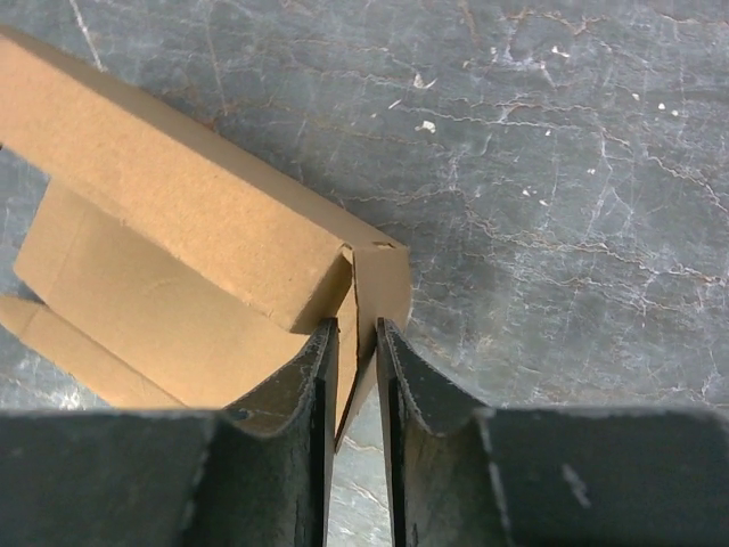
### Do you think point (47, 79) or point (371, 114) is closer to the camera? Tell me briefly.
Point (47, 79) is nearer.

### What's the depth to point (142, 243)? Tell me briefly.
Close to 28.6 cm.

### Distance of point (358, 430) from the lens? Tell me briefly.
The depth is 26.9 cm.

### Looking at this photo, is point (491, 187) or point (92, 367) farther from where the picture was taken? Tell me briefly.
point (92, 367)

